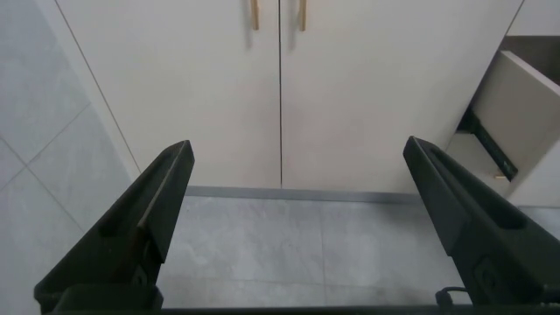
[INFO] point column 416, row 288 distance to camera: 742mm
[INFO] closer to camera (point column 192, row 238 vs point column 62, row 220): point column 62, row 220
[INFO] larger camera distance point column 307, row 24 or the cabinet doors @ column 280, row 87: the cabinet doors @ column 280, row 87
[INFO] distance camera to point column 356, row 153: 727mm
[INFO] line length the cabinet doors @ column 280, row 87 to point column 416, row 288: 623mm
